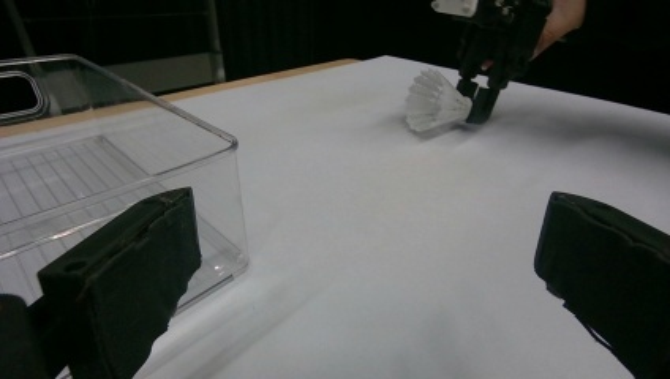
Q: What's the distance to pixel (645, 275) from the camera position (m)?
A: 0.062 meters
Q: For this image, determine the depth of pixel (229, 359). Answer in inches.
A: 6.0 inches
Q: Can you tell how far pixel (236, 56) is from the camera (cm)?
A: 180.3 centimeters
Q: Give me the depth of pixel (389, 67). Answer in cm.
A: 64.6 centimeters
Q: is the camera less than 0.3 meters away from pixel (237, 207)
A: Yes
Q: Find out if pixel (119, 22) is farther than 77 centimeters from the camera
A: Yes
